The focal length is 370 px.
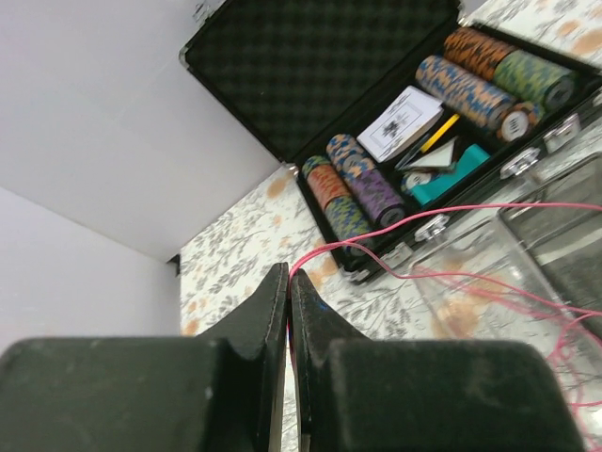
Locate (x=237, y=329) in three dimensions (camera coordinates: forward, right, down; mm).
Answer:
(81, -12, 22)

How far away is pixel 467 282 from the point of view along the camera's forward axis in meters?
0.339

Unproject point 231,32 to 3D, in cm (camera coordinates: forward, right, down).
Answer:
(43.7, -7.4, -23.5)

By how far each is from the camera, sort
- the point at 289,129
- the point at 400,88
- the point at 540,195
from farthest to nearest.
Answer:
the point at 289,129, the point at 400,88, the point at 540,195

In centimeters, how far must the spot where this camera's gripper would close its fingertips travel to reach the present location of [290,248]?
36.6

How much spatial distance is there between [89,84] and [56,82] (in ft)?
0.129

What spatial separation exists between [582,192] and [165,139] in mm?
518

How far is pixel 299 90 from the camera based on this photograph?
1.599ft

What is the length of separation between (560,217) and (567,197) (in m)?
0.024

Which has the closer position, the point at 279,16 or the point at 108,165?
the point at 279,16

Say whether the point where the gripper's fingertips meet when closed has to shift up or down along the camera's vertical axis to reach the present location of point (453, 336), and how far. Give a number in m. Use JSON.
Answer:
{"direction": "down", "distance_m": 0.077}

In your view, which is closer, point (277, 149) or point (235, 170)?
point (277, 149)

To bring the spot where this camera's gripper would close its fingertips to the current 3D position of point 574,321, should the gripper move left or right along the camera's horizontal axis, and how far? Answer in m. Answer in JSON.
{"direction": "right", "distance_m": 0.189}

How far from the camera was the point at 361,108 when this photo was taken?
19.58 inches

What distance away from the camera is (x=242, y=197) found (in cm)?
65.8

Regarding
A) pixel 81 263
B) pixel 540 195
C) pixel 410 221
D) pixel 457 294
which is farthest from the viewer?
pixel 81 263

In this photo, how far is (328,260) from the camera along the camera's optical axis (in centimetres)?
45.8

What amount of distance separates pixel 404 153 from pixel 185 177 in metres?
0.359

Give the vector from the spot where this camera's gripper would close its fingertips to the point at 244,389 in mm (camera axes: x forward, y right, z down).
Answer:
(-106, -4, 1)

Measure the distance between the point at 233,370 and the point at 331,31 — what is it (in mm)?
494

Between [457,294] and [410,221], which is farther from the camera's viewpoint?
[410,221]

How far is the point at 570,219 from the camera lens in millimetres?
307

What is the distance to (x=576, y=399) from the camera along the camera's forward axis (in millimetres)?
254

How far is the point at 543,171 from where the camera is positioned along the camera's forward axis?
342 mm

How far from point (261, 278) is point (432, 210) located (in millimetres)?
260

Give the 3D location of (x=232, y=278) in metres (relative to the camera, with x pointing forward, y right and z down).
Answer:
(0.565, -0.093, 0.075)

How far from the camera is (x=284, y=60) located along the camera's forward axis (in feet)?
1.527
